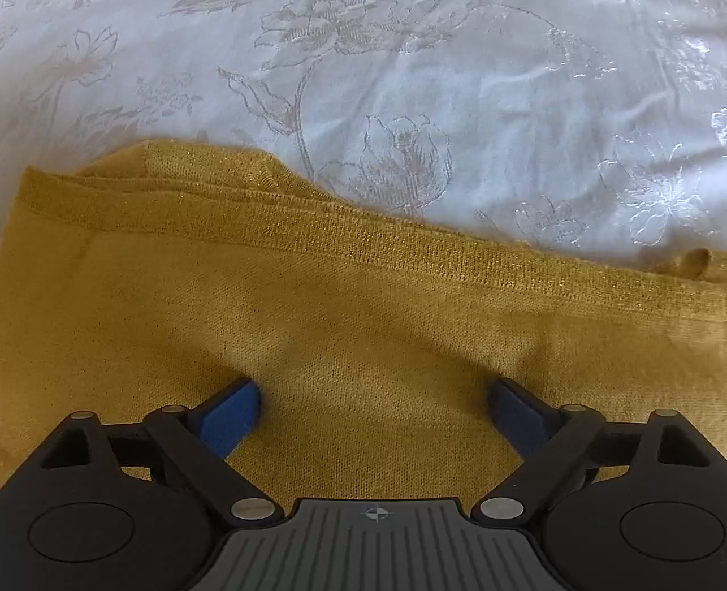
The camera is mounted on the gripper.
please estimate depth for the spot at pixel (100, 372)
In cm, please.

Approximately 12.9 centimetres.

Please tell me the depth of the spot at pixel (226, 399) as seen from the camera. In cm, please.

Approximately 10.5 centimetres.

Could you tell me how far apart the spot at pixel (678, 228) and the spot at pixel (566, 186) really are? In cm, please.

Approximately 6.1 centimetres.

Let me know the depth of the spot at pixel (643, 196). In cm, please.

Approximately 15.3 centimetres.

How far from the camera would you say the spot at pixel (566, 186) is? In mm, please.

Approximately 155 millimetres.

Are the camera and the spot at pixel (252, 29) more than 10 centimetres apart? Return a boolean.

True

